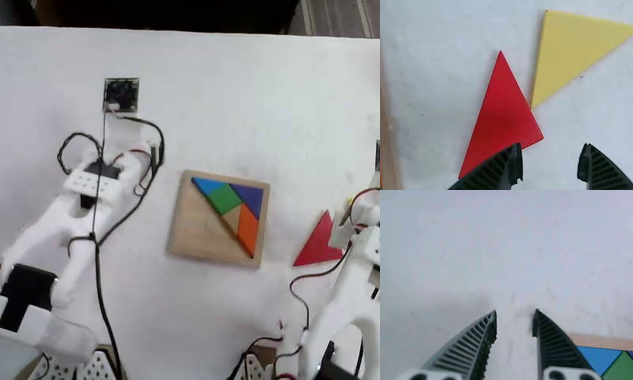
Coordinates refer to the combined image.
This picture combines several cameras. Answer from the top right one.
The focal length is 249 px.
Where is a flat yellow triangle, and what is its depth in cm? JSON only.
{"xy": [574, 49], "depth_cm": 17.4}
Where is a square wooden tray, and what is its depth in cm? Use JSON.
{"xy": [385, 149], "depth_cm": 17.7}
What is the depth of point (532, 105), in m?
0.177
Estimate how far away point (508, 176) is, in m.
0.112
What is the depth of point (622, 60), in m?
0.182
